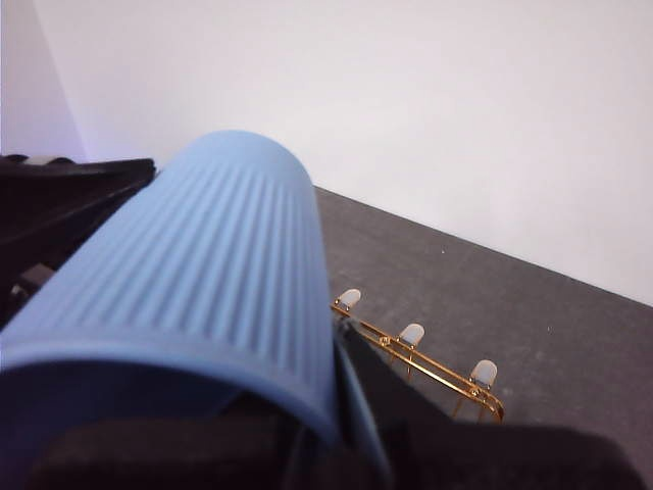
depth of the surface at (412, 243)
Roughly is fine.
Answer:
Roughly 83 cm.
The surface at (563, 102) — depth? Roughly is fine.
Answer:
Roughly 63 cm.
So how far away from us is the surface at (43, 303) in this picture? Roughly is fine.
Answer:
Roughly 9 cm.
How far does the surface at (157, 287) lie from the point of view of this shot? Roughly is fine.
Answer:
Roughly 9 cm.
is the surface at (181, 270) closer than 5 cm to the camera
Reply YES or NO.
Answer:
NO.
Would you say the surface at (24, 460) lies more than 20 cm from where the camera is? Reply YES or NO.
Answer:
NO.
